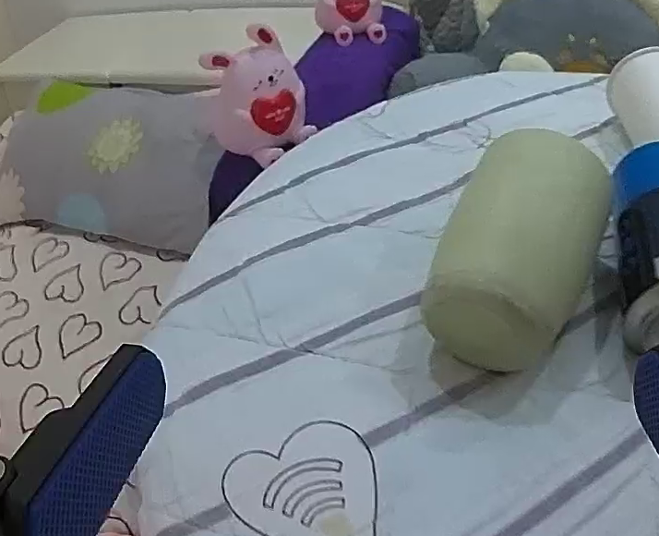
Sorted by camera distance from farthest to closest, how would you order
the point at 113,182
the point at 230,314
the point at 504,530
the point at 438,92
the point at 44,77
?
the point at 44,77, the point at 113,182, the point at 438,92, the point at 230,314, the point at 504,530

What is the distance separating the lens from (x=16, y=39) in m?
1.633

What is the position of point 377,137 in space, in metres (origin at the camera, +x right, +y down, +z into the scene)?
(0.034, -0.093, 0.398)

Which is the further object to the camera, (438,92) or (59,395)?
(59,395)

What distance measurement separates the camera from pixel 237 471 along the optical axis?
0.743 ft

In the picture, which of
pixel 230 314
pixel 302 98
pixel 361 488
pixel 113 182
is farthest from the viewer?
pixel 113 182

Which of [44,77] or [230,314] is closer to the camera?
[230,314]

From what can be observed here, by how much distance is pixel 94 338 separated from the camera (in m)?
0.843

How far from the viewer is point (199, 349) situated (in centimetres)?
27.5

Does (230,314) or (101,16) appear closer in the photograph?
(230,314)

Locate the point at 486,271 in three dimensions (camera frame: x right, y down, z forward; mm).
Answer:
(62, 2, 221)

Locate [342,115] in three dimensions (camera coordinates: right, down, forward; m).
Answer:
(0.016, -0.202, 0.743)

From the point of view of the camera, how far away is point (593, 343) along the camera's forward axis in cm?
25.3

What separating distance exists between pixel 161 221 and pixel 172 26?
2.085ft

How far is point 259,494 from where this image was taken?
0.713 ft

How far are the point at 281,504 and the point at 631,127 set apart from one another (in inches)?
12.37

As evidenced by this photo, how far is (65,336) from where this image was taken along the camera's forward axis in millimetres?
848

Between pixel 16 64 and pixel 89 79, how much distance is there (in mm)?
341

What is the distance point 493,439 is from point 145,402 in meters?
0.163

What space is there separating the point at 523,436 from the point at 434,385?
46 mm

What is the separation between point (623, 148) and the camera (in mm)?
363

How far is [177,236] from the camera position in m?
0.952

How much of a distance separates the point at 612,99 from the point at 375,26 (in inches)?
22.38
